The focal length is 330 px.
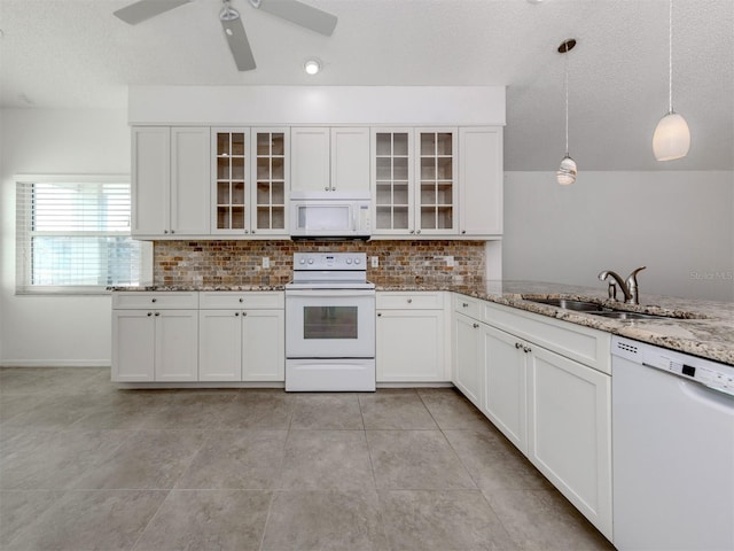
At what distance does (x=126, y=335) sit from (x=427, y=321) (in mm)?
2570

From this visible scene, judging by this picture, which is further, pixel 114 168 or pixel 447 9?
pixel 114 168

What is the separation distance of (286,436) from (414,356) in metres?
1.25

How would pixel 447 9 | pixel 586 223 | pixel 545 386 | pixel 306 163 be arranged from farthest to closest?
pixel 586 223
pixel 306 163
pixel 447 9
pixel 545 386

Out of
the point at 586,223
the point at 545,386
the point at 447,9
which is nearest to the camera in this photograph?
the point at 545,386

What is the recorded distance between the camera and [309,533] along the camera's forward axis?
1.35 meters

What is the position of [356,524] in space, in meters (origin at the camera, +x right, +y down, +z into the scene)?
(-0.05, 1.04, 1.40)

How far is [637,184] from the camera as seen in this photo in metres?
4.50

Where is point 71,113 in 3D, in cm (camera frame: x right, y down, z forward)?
(-318, -175, 359)

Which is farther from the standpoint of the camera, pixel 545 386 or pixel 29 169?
pixel 29 169

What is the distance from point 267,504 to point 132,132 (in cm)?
331

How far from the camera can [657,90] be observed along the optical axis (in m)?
3.16

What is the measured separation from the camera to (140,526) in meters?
1.38

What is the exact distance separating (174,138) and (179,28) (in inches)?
35.5

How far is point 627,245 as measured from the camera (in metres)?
4.51

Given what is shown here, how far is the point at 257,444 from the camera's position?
2.01 meters

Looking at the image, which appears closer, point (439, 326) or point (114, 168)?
point (439, 326)

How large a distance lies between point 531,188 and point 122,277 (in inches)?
199

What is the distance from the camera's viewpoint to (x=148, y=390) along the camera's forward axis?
2.90 m

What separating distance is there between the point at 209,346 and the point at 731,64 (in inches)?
200

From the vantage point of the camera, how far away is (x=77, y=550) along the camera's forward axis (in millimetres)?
1267

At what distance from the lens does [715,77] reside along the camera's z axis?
9.90ft

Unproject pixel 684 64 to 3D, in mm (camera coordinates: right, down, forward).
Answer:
(2755, -1828, 2898)
